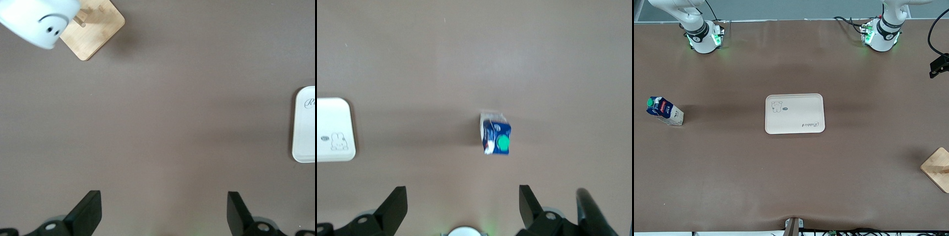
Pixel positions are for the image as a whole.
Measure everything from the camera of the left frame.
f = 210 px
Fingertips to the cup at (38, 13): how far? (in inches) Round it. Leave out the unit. 12
